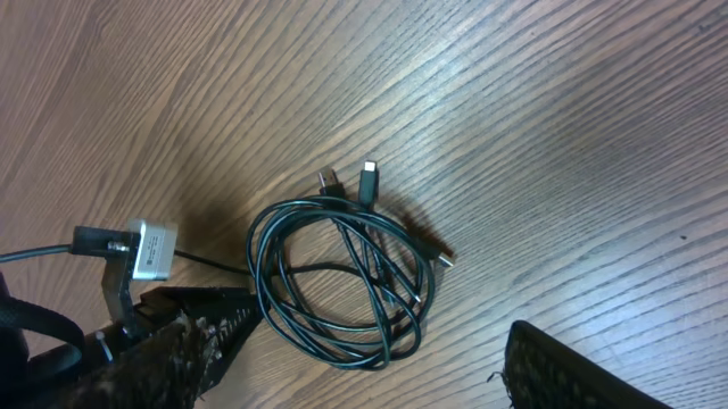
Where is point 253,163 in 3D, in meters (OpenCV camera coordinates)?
(-0.092, -0.034, 0.314)

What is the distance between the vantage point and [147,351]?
7.2cm

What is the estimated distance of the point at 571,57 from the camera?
216mm

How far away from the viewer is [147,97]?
33.4 centimetres

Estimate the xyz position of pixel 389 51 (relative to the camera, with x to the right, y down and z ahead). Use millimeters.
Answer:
(20, -103, 250)

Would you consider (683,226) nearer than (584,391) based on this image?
No

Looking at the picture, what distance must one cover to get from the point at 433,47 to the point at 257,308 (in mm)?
251

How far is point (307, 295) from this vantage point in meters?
0.336

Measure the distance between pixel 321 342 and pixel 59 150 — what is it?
13.76 inches

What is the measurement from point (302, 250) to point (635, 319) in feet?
0.825

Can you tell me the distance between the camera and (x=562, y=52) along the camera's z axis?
0.711ft

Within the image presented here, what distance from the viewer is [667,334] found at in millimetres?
242

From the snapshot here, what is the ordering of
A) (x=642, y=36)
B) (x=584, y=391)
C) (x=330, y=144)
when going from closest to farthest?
(x=584, y=391) → (x=642, y=36) → (x=330, y=144)

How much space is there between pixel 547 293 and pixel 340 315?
0.558ft

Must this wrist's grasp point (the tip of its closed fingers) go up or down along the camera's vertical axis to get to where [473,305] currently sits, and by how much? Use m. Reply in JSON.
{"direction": "down", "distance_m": 0.044}

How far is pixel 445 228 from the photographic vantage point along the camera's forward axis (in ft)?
0.896

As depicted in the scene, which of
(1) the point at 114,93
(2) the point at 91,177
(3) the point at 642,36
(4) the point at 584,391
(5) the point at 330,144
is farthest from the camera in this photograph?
(2) the point at 91,177

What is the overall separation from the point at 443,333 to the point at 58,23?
45.0 cm

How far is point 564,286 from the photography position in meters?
0.256

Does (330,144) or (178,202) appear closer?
(330,144)

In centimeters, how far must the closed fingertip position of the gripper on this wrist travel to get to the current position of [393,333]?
23.2

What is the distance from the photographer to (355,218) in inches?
11.05

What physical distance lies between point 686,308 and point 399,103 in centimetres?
22.8

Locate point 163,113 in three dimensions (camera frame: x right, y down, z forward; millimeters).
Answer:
(-179, -81, 333)

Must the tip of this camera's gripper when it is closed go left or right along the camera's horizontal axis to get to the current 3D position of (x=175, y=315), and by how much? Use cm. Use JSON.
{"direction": "left", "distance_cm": 13.0}

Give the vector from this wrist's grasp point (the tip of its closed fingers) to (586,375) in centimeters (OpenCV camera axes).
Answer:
(4.0, -0.4, -3.0)

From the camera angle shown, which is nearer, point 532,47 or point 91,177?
point 532,47
